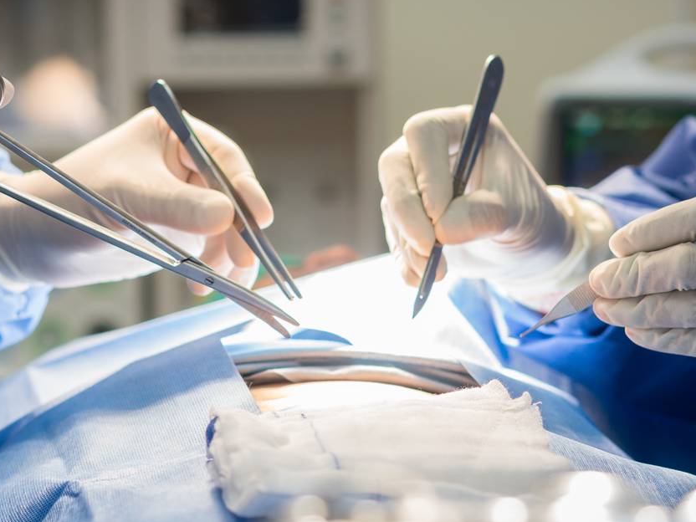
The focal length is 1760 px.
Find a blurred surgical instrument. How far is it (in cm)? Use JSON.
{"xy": [463, 162], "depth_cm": 86.5}
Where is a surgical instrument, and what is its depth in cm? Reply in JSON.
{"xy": [109, 210], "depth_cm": 82.1}
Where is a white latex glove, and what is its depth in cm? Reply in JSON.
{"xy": [135, 189], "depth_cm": 90.5}
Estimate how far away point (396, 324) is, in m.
0.942
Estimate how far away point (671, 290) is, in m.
0.857
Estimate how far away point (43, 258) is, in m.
0.980
